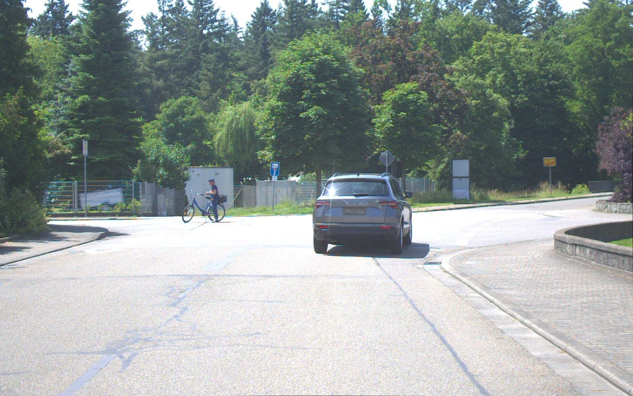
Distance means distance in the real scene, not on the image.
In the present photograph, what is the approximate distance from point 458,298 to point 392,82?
5649 cm

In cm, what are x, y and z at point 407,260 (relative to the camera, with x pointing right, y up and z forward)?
(173, -123, 2100)

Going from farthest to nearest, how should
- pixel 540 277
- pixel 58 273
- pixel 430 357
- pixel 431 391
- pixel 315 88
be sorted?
pixel 315 88 → pixel 58 273 → pixel 540 277 → pixel 430 357 → pixel 431 391

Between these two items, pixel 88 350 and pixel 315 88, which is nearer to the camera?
pixel 88 350

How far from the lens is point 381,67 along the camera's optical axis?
2807 inches

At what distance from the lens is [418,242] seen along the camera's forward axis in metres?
24.8

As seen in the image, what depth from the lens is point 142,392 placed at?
814 cm

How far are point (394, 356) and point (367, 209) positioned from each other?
1190 cm

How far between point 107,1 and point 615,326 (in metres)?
48.7

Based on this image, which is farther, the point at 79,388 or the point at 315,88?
the point at 315,88

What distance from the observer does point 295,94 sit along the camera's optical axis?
61254 mm

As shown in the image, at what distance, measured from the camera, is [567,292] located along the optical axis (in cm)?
1468

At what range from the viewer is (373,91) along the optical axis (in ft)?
200

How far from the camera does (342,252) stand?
22.8 m

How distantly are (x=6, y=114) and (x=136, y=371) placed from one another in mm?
21657

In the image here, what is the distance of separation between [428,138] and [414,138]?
2.78ft

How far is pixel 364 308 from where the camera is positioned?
13369 millimetres

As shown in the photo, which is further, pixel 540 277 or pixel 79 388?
pixel 540 277

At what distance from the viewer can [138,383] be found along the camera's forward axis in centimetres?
840

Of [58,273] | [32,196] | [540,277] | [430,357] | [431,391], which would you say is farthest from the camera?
[32,196]

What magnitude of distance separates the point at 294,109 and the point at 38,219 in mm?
31814

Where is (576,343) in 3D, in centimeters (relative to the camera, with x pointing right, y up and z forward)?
(238, -135, 1027)

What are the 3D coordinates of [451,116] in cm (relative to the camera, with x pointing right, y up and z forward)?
(838, 466, 6895)
